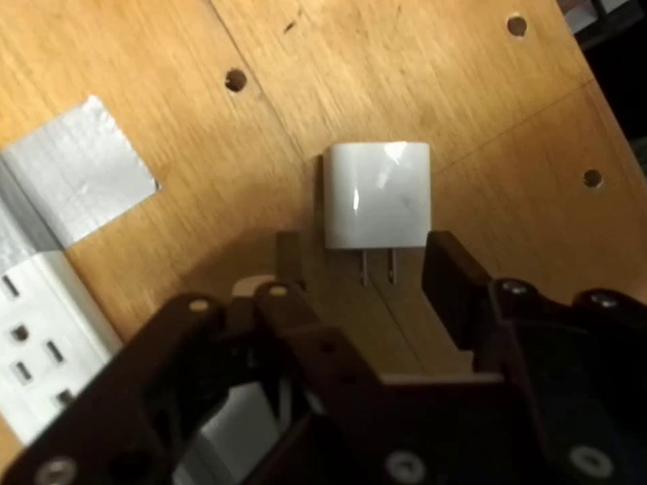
- the spot at <267, 124> range from camera: 216 millimeters.
- the spot at <139, 159> range from camera: 205 millimeters.
- depth difference (the spot at <552, 147> farther than the spot at <147, 221>): 36 millimeters.
- lens-to-spot at <153, 246> distance: 207 millimeters.
- 3D dist the spot at <153, 246> to the spot at <267, 124>: 72 millimeters.
- the spot at <442, 85> depth estimate: 231 millimeters.
